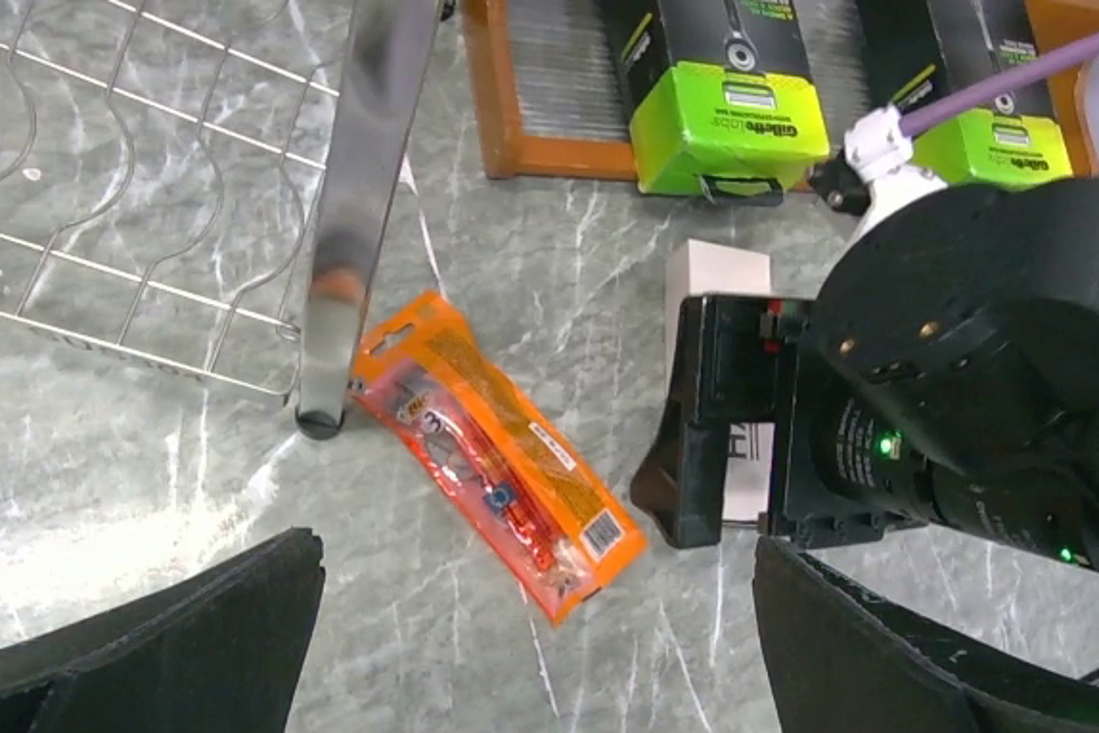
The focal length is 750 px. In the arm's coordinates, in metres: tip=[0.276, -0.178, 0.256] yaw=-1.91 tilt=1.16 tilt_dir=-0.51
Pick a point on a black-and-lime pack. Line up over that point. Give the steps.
Black-and-lime pack: at (715, 75)
Spot straight below the gripper: (374, 606)
Gap right in the image ~ 0.149 m
Gap up in the image ~ 0.286 m
Image right, in the arm's axes = (cos(yaw), sin(yaw)) = (cos(-1.91), sin(-1.91)) = (-0.333, -0.943)
Image up, in the arm's axes = (-sin(yaw), cos(yaw)) = (0.943, -0.333)
Move = gap right * image right + gap up * image up = 0.149 * (-0.333, -0.943) + 0.286 * (0.943, -0.333) = (0.220, -0.236) m
Goal = tip + move = (0.276, -0.178) + (0.220, -0.236) = (0.496, -0.414) m
Length of the move = sqrt(0.220**2 + (-0.236)**2) = 0.323 m
Already lined up (within 0.02 m)? 0.323 >= 0.02, so no
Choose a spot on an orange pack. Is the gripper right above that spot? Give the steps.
Orange pack: at (481, 439)
Spot straight below the gripper: (374, 606)
Gap right in the image ~ 0.044 m
Gap up in the image ~ 0.085 m
Image right, in the arm's axes = (cos(yaw), sin(yaw)) = (cos(-1.91), sin(-1.91)) = (-0.333, -0.943)
Image up, in the arm's axes = (-sin(yaw), cos(yaw)) = (0.943, -0.333)
Move = gap right * image right + gap up * image up = 0.044 * (-0.333, -0.943) + 0.085 * (0.943, -0.333) = (0.066, -0.070) m
Goal = tip + move = (0.276, -0.178) + (0.066, -0.070) = (0.342, -0.248) m
Length of the move = sqrt(0.066**2 + (-0.070)**2) = 0.096 m
Lined up (within 0.02 m)? 0.096 >= 0.02, so no
